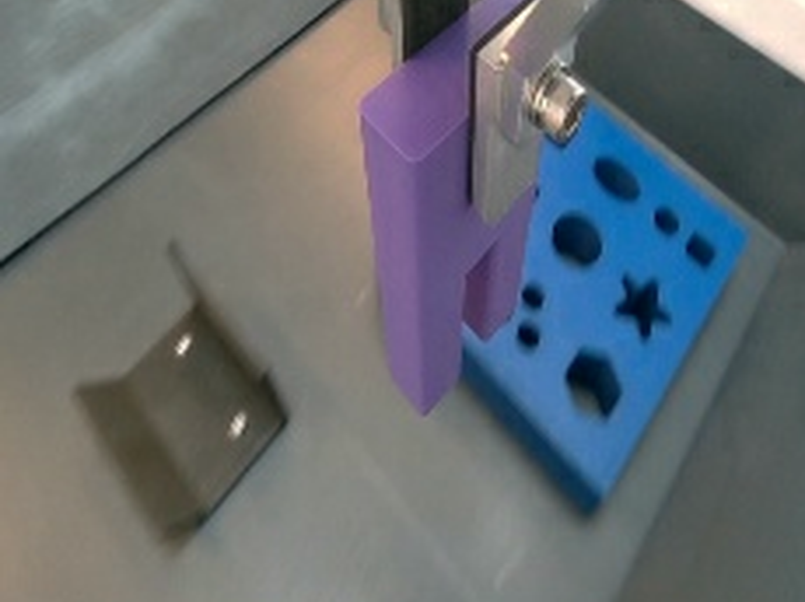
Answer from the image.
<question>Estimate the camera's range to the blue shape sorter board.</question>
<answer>Roughly 45.3 cm.</answer>
